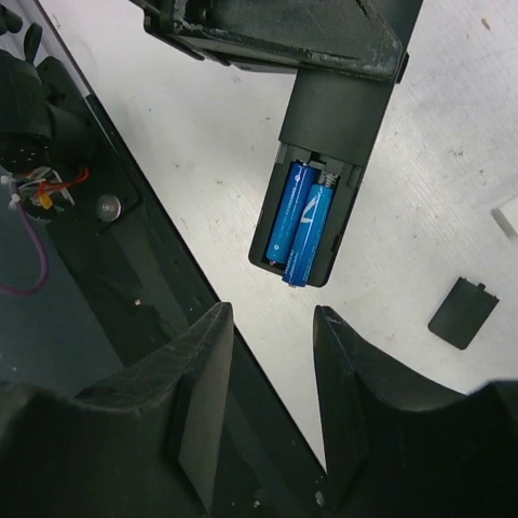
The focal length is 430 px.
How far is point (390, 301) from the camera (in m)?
0.40
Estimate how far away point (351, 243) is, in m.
0.40
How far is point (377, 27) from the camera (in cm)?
15.0
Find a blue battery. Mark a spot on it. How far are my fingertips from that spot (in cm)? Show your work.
Where the fingertips would meet: at (270, 311), depth: about 14.9 cm
Blue battery: at (301, 175), depth: about 17.5 cm
Ahead = object depth - fingertip depth = 17.5 - 14.9 = 2.6 cm
Right of the fingertips: about 1.2 cm
Down from the fingertips: about -5.2 cm
Straight-line distance = sqrt(ahead^2 + right^2 + down^2) = sqrt(2.6^2 + 1.2^2 + (-5.2)^2) = 5.9 cm
